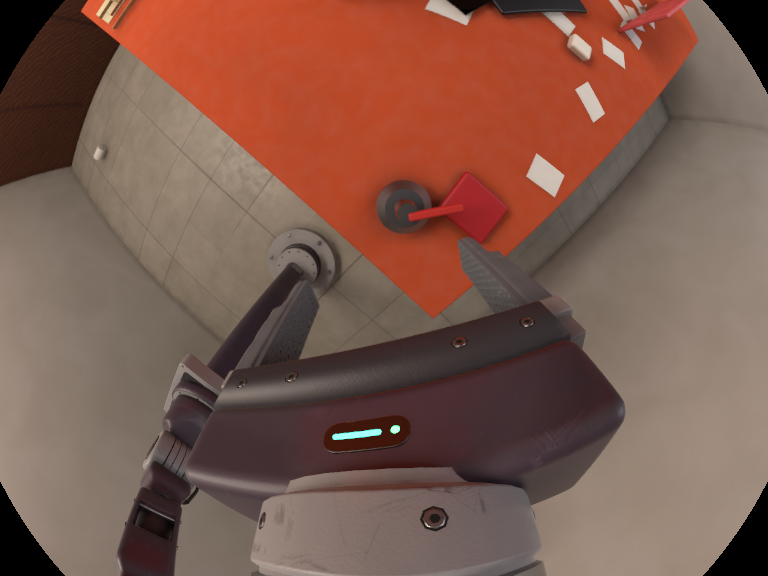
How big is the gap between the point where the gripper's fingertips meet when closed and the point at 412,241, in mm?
344

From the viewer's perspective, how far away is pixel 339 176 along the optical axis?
0.46 m

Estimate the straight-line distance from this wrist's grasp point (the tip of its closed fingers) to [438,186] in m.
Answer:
0.35

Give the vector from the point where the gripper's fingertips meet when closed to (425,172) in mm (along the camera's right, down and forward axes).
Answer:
(78, -209, 269)

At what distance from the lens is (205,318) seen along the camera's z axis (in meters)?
1.45

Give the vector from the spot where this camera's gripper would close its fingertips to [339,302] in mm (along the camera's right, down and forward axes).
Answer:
(-243, 89, 1208)

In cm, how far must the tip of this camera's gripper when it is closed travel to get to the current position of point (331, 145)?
36.9

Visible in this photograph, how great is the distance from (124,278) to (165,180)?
70.2 cm

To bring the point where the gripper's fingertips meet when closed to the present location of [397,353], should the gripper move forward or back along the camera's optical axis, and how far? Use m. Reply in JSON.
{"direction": "back", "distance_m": 0.115}

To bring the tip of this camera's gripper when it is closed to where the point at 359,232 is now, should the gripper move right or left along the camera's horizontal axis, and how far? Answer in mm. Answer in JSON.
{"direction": "left", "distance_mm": 50}

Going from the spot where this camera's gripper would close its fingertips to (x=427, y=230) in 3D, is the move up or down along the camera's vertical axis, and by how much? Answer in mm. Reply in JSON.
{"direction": "up", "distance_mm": 105}

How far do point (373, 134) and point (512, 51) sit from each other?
363mm

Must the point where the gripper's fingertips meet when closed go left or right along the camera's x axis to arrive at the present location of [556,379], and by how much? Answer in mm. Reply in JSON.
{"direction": "right", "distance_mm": 36}

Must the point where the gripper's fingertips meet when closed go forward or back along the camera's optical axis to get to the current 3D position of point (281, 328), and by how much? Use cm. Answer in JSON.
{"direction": "back", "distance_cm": 5.5}

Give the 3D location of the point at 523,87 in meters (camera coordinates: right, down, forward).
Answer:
(0.286, -0.411, 0.364)

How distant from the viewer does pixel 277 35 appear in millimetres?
312

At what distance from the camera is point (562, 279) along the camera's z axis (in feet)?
3.63

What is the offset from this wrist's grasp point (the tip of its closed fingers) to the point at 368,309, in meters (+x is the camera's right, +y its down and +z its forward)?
(-0.086, 0.128, 1.228)

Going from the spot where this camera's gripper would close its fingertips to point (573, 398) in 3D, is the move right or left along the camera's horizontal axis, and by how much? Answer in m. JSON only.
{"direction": "right", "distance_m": 0.037}

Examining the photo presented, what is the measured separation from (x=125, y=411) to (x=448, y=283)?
5.012 feet
